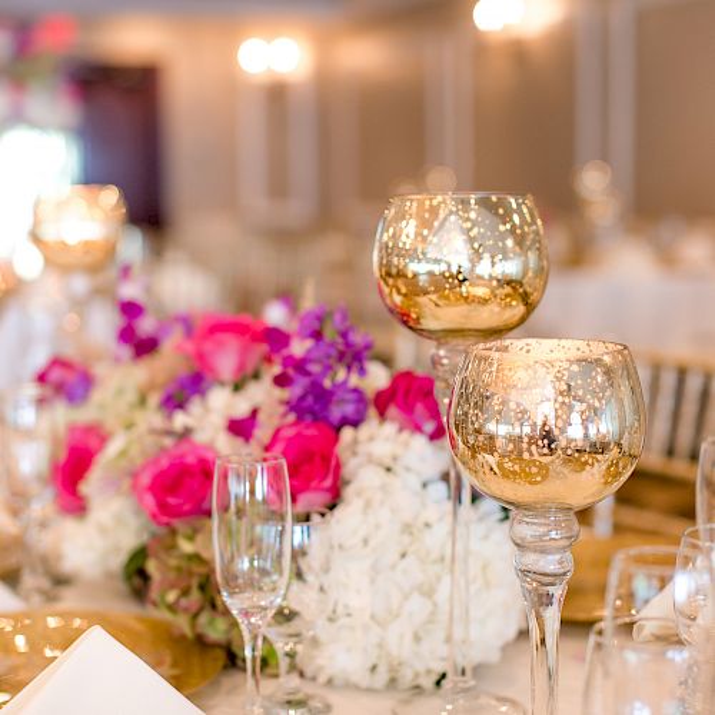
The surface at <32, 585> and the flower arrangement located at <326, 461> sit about 0.4 m from each other.
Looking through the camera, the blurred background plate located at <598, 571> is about 1.9 m away.
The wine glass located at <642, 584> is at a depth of 1.5 m.
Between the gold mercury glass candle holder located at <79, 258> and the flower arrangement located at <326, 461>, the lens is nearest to the flower arrangement.
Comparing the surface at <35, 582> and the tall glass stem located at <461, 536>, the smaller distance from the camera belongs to the tall glass stem located at <461, 536>.
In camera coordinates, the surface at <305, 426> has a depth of 1.7 m.
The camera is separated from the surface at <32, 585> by 1.9 m.
